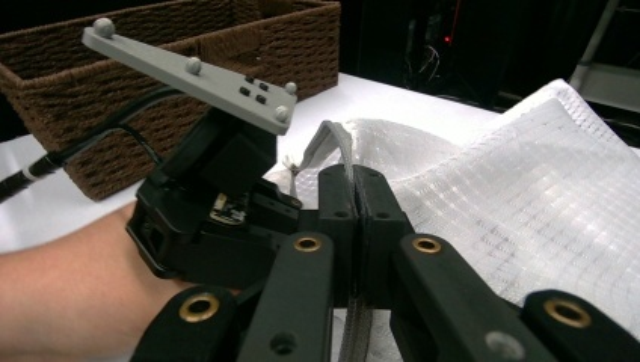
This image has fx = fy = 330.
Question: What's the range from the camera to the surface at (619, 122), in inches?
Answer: 50.7 in

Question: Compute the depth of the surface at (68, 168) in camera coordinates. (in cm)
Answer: 30.9 cm

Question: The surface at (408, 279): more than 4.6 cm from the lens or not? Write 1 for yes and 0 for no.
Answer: 1

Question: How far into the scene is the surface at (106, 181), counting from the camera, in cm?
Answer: 32.6 cm

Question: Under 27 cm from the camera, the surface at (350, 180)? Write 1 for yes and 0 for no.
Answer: 1

